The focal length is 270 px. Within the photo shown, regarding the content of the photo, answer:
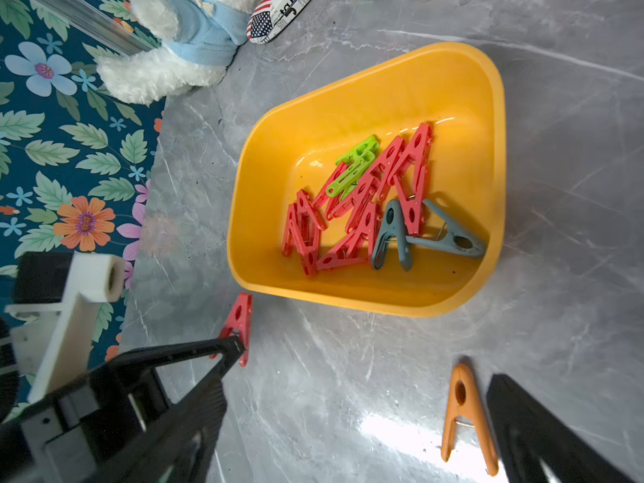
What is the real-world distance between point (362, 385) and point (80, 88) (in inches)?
29.67

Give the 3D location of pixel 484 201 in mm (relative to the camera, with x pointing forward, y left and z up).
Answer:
(190, -122, 28)

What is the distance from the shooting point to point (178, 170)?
54.4cm

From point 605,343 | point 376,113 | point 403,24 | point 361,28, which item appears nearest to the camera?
point 605,343

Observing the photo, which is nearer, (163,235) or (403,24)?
(403,24)

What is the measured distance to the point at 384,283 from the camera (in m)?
0.23

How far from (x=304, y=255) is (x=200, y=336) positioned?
23.0 cm

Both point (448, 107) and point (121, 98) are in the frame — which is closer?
point (448, 107)

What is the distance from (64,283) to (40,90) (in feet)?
1.97

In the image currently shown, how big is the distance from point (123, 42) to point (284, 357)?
0.73 metres

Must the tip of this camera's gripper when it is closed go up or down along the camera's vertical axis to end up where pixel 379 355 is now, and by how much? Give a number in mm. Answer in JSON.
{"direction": "down", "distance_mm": 41}

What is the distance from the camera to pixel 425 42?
0.808 ft

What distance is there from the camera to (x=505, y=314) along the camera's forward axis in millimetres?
175

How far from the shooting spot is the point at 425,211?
0.716 feet

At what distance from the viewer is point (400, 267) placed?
22.4 cm

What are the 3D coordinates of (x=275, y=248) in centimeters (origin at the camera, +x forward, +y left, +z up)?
(30.8, 5.0, -0.7)

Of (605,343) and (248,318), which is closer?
(605,343)

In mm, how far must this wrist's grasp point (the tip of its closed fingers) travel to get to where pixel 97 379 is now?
148

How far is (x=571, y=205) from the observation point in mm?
160

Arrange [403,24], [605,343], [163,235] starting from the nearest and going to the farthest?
1. [605,343]
2. [403,24]
3. [163,235]

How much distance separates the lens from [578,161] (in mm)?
161

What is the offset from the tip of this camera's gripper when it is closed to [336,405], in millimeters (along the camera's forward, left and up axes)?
(152, -4, -89)

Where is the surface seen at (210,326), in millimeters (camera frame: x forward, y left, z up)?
(392, 151, -109)

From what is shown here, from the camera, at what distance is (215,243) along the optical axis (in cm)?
41.7

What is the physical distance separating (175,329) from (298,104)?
0.38 m

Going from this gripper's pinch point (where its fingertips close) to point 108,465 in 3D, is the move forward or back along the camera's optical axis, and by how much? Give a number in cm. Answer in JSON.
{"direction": "back", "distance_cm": 2.7}

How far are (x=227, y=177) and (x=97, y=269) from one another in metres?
0.26
